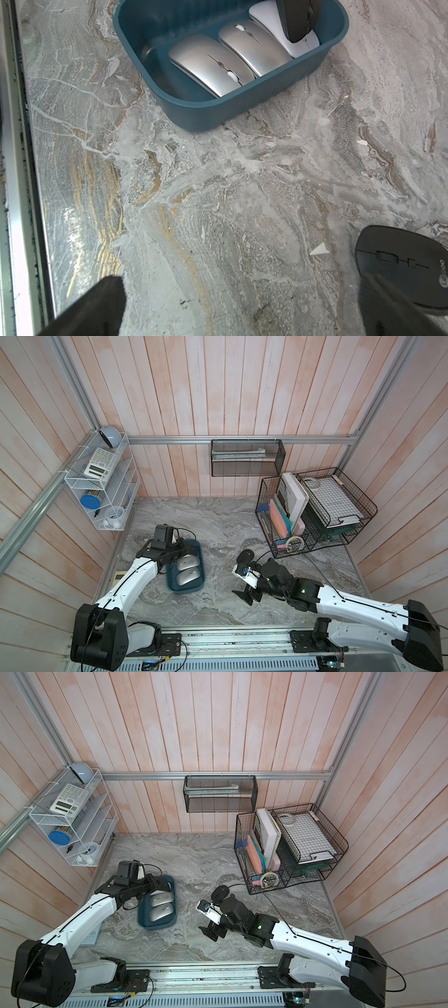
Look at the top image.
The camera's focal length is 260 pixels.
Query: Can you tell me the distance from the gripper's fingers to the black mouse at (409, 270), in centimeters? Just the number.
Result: 19.7
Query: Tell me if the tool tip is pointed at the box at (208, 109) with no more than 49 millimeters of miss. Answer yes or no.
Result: Yes
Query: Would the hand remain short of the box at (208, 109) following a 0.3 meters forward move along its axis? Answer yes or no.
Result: No
